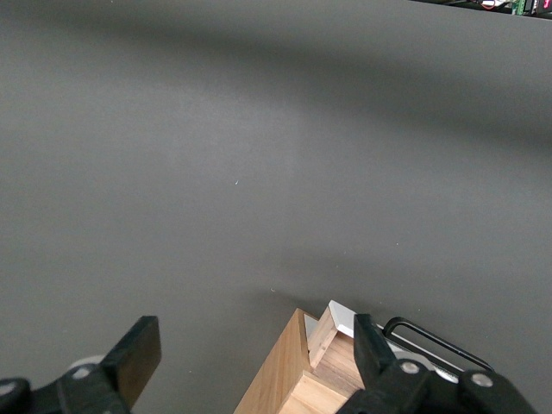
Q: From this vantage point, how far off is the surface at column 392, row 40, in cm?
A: Roughly 56.2cm from the viewpoint.
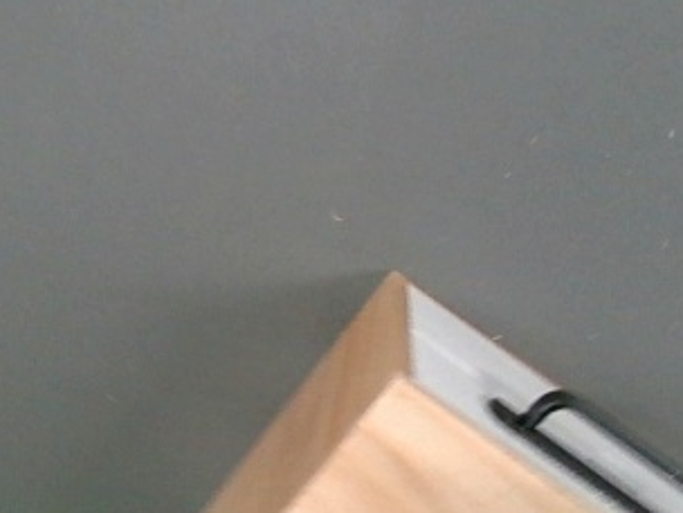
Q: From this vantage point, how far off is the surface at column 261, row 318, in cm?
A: Roughly 65.1cm from the viewpoint.
